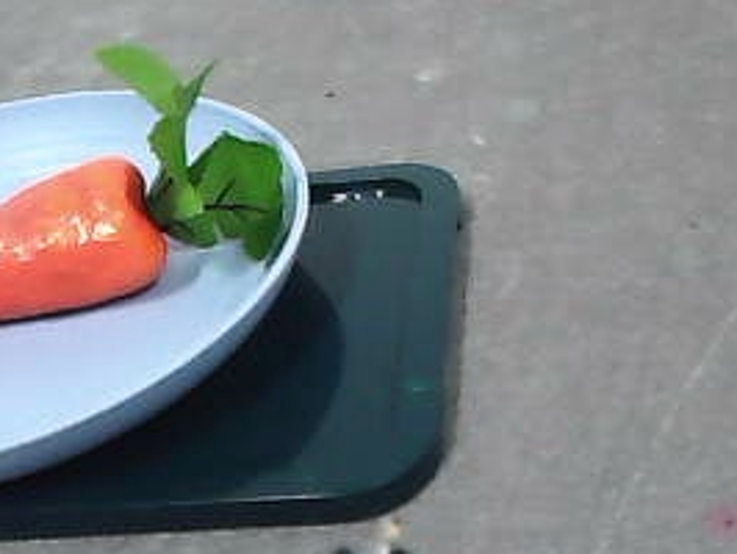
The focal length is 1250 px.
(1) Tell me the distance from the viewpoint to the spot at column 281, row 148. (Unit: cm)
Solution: It's 38.6 cm away.
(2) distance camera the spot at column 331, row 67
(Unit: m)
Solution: It's 0.517 m away.
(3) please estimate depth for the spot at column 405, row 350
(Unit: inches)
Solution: Depth: 13.2 in.
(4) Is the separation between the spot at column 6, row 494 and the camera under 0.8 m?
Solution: yes
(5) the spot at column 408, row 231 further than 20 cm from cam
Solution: yes
